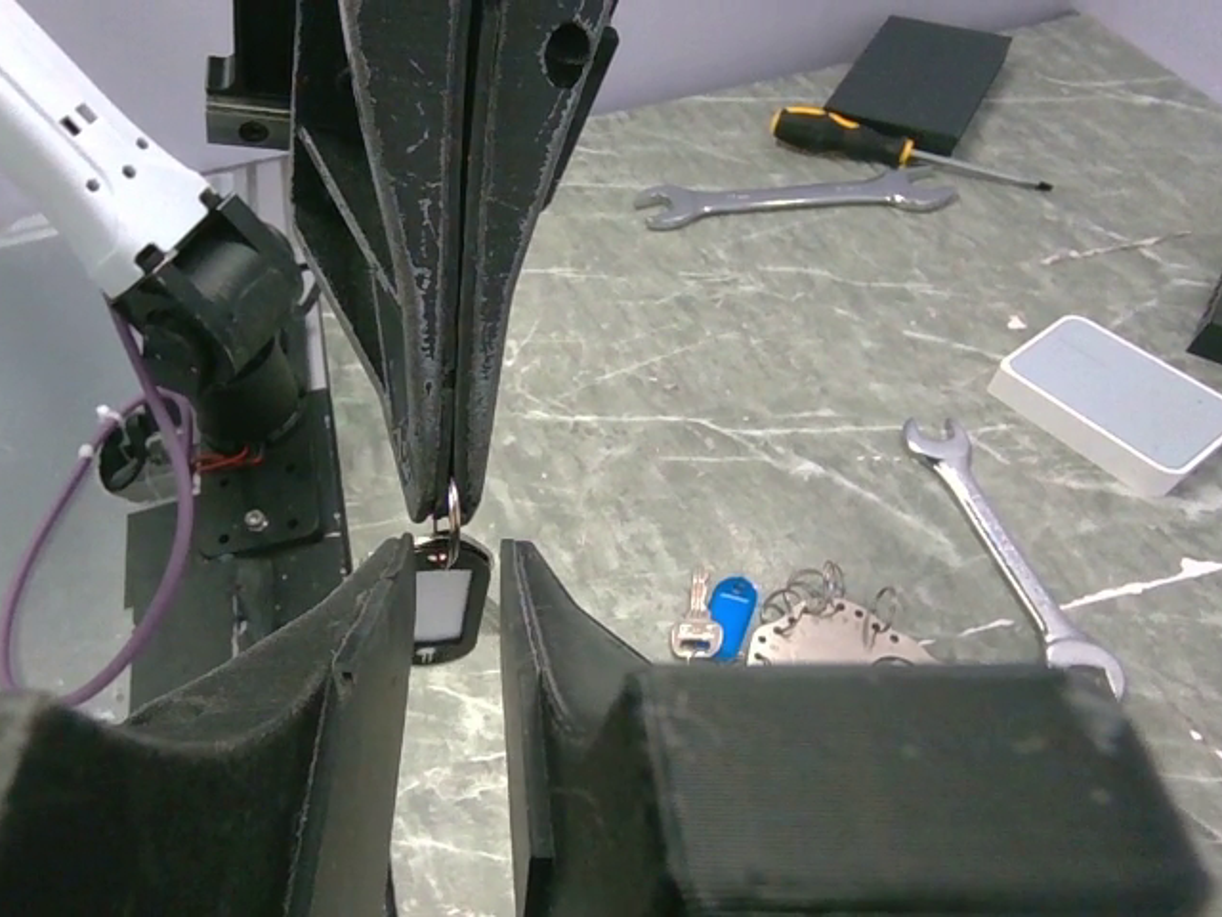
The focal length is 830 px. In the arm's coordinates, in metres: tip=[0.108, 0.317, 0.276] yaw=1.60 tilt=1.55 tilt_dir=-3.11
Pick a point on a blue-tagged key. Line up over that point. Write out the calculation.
Blue-tagged key: pixel (730, 606)
Spot straight below the gripper: (546, 885)
Error right in the image: about 0.099 m
Error up in the image: about 0.126 m
Image right, in the arm's axes = (cos(yaw), sin(yaw)) = (cos(1.60), sin(1.60)) = (-0.029, 1.000)
Image up, in the arm's axes = (-sin(yaw), cos(yaw)) = (-1.000, -0.029)
Move = error right * image right + error up * image up = 0.099 * (-0.029, 1.000) + 0.126 * (-1.000, -0.029) = (-0.129, 0.095) m
Goal = tip + move = (0.108, 0.317) + (-0.129, 0.095) = (-0.021, 0.412) m
Length of the move = sqrt((-0.129)^2 + 0.095^2) = 0.160 m
Lined up before the move (within 0.02 m)? 0.160 >= 0.02, so no
